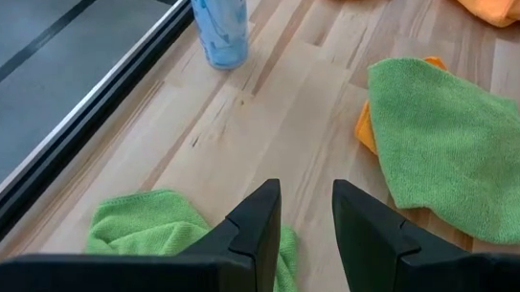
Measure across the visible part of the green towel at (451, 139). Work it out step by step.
Real size ≈ 17.4 cm
Edges: (427, 63), (483, 240)
Size in the image = sqrt((483 - 427)^2 + (240 - 63)^2) = 186 px
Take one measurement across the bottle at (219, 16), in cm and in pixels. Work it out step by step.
Real size ≈ 5.5 cm
Edges: (195, 18), (246, 15)
Size in the image = sqrt((246 - 195)^2 + (18 - 15)^2) = 51 px
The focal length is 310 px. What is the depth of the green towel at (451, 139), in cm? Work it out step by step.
Depth = focal length * real size / size in the image = 310 * 17.4 / 186 = 29.0 cm
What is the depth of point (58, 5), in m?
1.739
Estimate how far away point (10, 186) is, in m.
0.299
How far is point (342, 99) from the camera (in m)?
0.380
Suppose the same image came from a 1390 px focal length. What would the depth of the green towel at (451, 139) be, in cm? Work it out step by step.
Depth = focal length * real size / size in the image = 1390 * 17.4 / 186 = 130.0 cm
